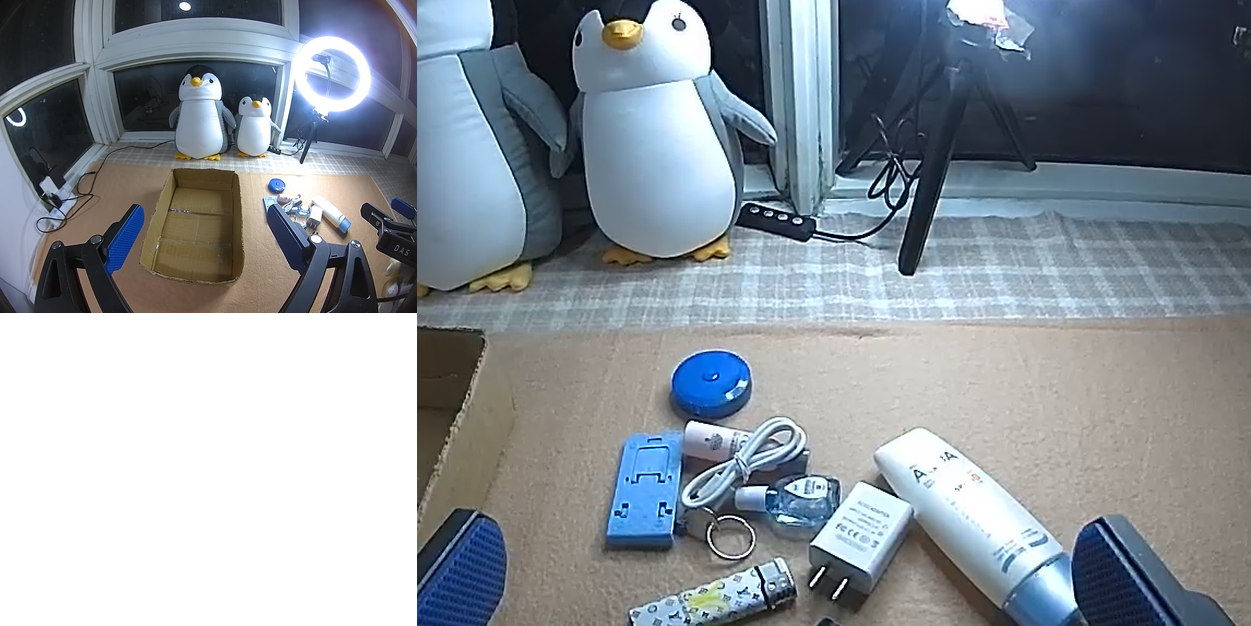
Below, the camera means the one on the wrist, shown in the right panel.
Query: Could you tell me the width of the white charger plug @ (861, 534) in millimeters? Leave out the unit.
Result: 37
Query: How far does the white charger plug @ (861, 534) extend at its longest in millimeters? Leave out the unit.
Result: 60
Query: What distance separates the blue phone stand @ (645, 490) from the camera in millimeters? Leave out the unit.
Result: 361
